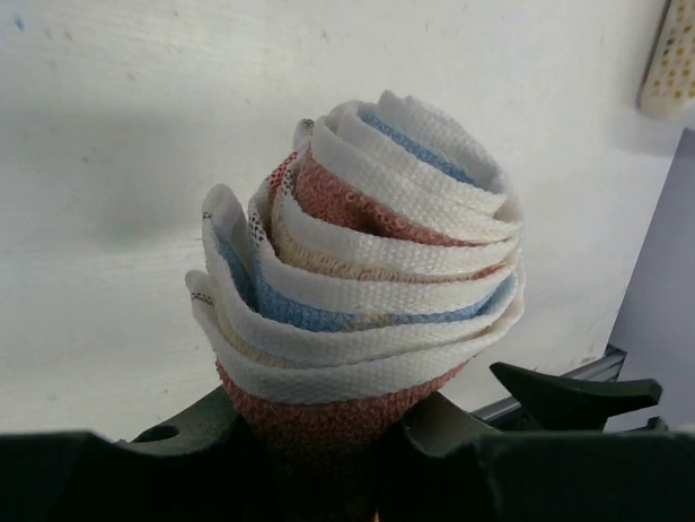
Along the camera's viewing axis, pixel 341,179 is 3 in out.
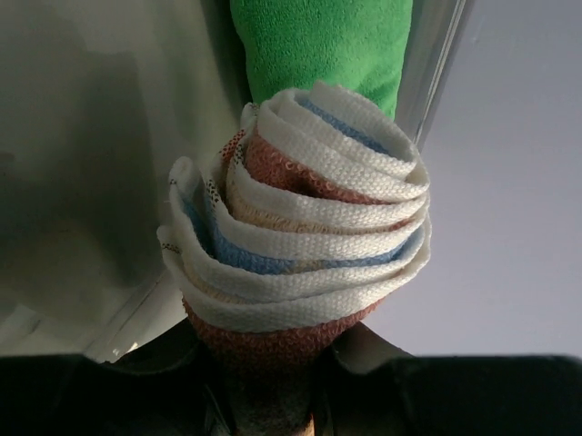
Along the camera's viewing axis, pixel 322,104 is 3 in out.
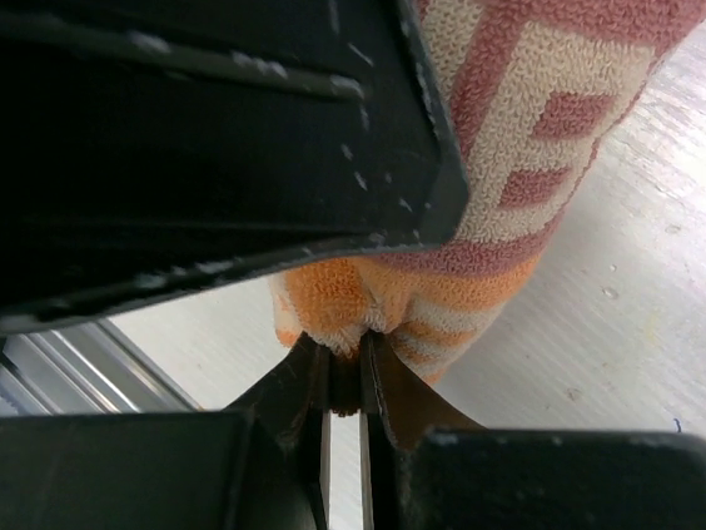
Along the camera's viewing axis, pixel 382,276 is 4 in out.
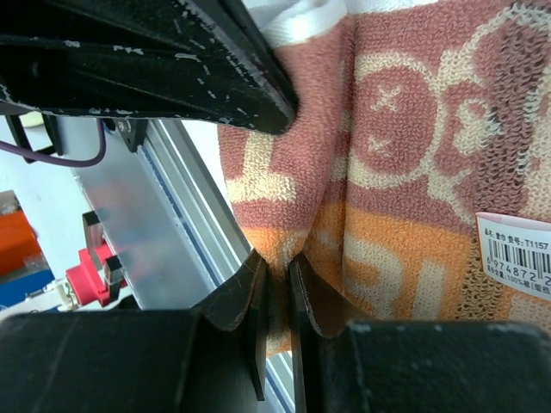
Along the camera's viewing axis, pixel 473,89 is 3 in out.
